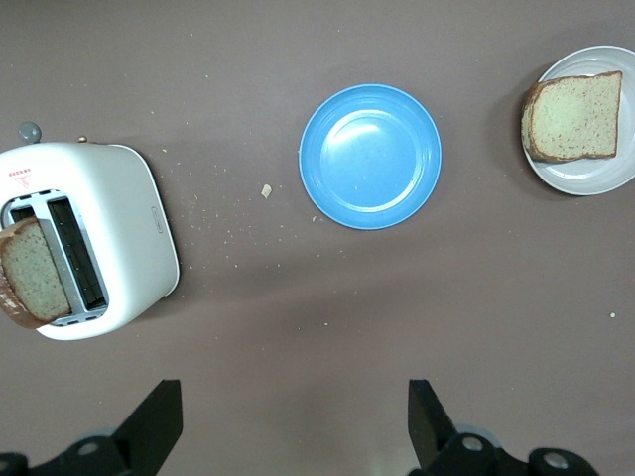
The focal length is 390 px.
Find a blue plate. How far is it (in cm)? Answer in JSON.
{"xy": [371, 143], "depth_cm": 54.6}
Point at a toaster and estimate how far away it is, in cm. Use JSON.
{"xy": [91, 193], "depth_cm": 41.1}
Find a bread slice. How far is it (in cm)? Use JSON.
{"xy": [571, 111], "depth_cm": 51.3}
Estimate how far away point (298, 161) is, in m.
0.56
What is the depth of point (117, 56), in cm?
53.1
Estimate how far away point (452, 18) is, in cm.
52.4
